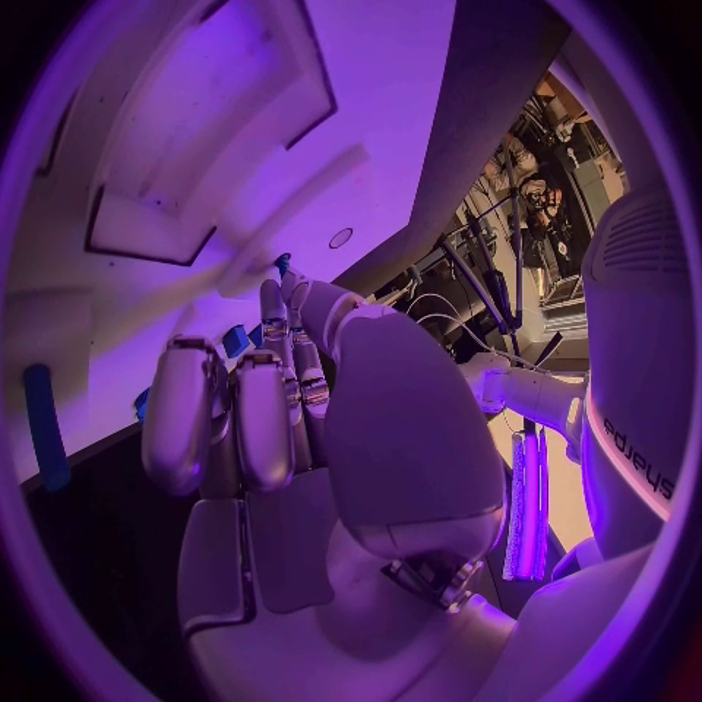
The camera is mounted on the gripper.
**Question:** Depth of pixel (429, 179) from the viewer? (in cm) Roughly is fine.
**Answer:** About 15 cm.

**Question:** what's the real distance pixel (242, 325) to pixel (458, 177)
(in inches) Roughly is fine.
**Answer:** About 11 in.

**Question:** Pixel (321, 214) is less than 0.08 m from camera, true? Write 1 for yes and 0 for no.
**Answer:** 0

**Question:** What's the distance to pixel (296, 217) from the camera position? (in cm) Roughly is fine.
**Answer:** About 10 cm.

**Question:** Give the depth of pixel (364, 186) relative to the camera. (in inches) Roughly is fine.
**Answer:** About 5 in.

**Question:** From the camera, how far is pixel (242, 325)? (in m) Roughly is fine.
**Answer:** About 0.17 m.

